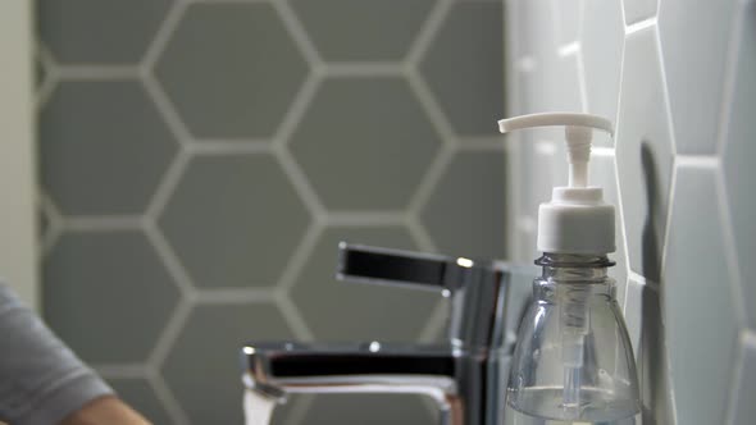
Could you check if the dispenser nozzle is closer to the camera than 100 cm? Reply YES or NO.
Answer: YES
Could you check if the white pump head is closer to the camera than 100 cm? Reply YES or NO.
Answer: YES
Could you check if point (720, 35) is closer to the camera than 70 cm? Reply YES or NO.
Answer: YES
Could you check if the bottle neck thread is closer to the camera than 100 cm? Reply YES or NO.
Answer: YES
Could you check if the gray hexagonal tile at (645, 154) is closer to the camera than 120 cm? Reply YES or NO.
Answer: YES
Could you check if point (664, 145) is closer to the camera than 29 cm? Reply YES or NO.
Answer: NO
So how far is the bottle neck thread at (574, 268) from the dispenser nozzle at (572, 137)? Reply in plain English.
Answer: Close to 5.6 cm.
